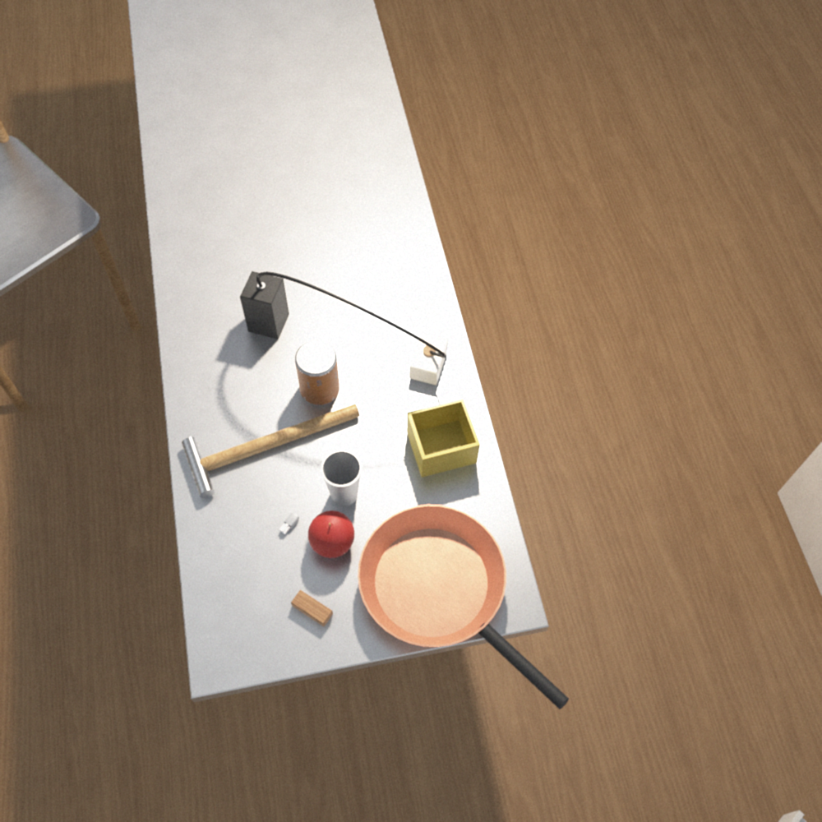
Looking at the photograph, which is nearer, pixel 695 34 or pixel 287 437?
pixel 287 437

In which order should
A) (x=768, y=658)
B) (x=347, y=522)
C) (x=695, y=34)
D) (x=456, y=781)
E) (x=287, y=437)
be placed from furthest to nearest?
(x=695, y=34) > (x=768, y=658) > (x=456, y=781) > (x=287, y=437) > (x=347, y=522)

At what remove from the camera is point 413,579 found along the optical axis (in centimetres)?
155.1

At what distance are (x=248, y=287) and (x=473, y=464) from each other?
514mm

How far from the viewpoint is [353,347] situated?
1776 millimetres

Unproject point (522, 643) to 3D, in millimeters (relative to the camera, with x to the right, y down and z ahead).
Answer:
(270, 563, 2275)

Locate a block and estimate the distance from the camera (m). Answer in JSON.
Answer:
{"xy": [311, 607], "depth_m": 1.511}

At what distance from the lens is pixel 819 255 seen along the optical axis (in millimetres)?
2870

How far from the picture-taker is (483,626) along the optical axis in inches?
58.01

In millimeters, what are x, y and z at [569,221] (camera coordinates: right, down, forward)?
(492, -589, 2919)

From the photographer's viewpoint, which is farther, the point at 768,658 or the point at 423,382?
the point at 768,658

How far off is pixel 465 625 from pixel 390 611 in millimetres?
124

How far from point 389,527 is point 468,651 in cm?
81.6

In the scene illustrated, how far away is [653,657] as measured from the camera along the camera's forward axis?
226.4cm

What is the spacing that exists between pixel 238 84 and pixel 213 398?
2.671 feet

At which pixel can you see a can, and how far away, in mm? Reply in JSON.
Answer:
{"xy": [317, 372], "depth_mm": 1619}

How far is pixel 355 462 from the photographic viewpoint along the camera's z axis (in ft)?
5.125

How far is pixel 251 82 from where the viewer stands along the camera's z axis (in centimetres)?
211.6

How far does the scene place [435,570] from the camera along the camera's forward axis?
1560 mm
